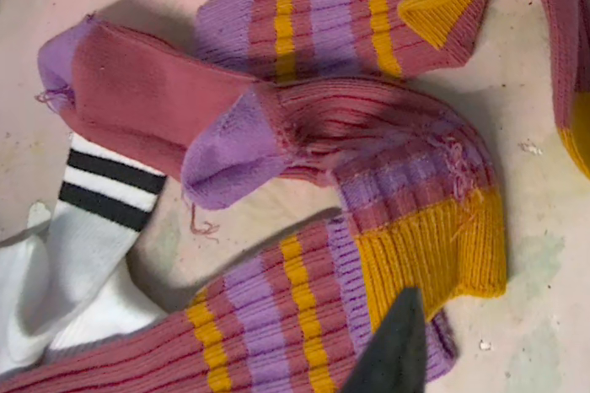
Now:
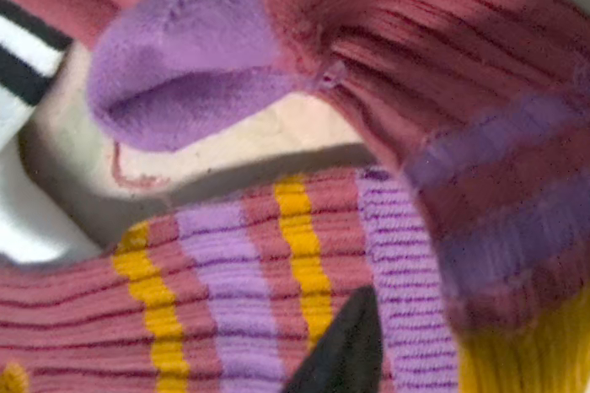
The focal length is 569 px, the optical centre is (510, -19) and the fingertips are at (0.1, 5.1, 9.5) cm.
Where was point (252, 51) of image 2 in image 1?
[262, 141]
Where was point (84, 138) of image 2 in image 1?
[166, 251]
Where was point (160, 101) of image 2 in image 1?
[217, 179]
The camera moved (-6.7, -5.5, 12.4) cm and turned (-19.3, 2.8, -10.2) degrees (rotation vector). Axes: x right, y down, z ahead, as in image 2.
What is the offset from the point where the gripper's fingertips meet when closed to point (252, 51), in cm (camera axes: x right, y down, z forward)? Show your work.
Match in image 1: (262, 141)
Lens distortion: small, but non-square pixels can throw off triangulation
Depth by eye ~ 12.8 cm
Right of the camera = (x - centre x) * depth / focal length = (252 - 510) * 12.8 / 569 = -5.8 cm
Down from the camera = (y - centre y) * depth / focal length = (51 - (-19)) * 12.8 / 569 = 1.6 cm
Offset = (right, down, depth) - fingertips = (-5.8, 1.6, 12.8) - (0.1, 5.1, 9.5) = (-5.9, -3.5, 3.3) cm
Between the fingers? no
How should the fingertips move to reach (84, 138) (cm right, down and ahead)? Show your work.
Match in image 1: (166, 251)
Lens distortion: small, but non-square pixels can throw off triangulation
Depth by eye ~ 18.9 cm
Right of the camera ~ -14.2 cm
Down from the camera ~ 4.9 cm
Offset = (right, down, depth) - fingertips = (-14.2, 4.9, 18.9) - (0.1, 5.1, 9.5) = (-14.3, -0.2, 9.4) cm
Between the fingers? no
